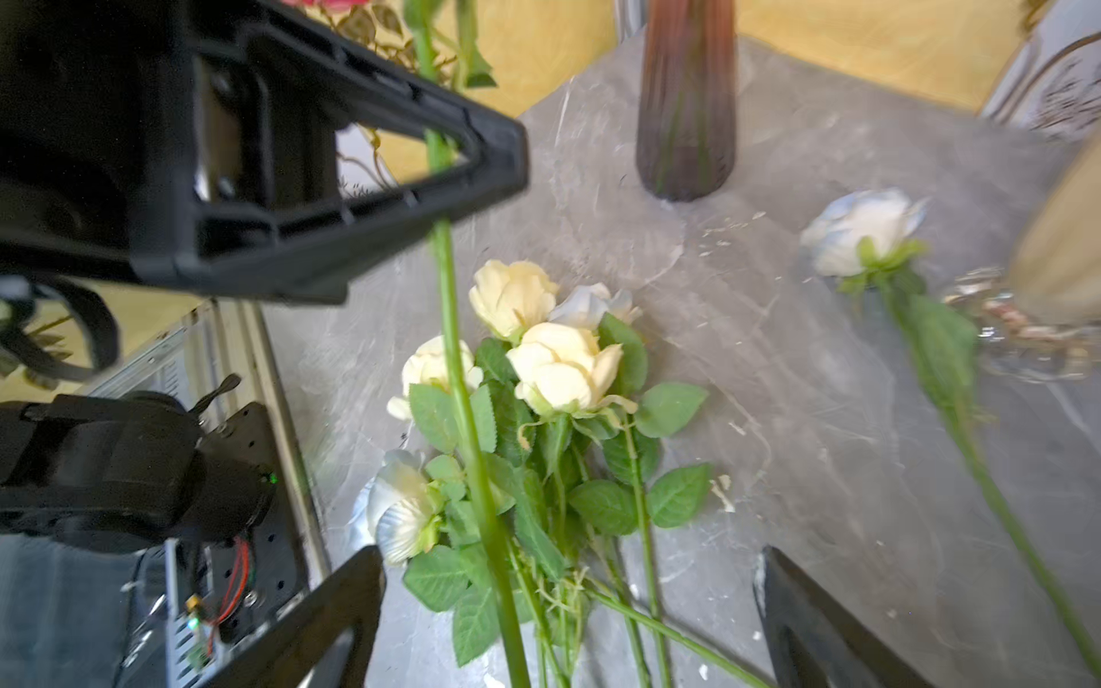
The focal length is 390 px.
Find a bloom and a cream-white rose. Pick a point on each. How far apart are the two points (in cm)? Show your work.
Bloom: at (881, 216), depth ≈ 29.1 cm
Cream-white rose: at (514, 290), depth ≈ 29.6 cm
Difference across the image ≈ 28.1 cm
Depth difference = 29.6 - 29.1 = 0.5 cm
Straight-line distance = sqrt(difference across the image^2 + depth difference^2) = sqrt(28.1^2 + 0.5^2) = 28.1 cm
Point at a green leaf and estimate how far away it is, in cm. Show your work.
Location: (674, 500)
Opposite edges: (648, 504), (708, 491)
Size in the image = sqrt((708 - 648)^2 + (504 - 491)^2) = 61 px
Physical size ≈ 4.2 cm
Depth = focal length * physical size / size in the image = 390 * 4.2 / 61 = 26.9 cm
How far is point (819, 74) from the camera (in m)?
0.462
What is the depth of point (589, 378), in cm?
24.6
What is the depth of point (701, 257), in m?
0.377
